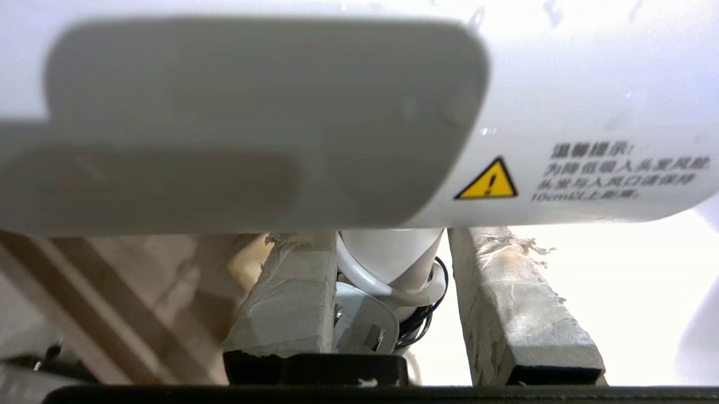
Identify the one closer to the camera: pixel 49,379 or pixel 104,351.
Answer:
That's pixel 104,351.
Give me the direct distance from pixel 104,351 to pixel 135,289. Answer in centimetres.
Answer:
Close to 19.5 cm.
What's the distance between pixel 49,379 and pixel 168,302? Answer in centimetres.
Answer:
Roughly 23.8 cm.
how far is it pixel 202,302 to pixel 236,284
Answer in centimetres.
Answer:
Looks like 7.6 cm.
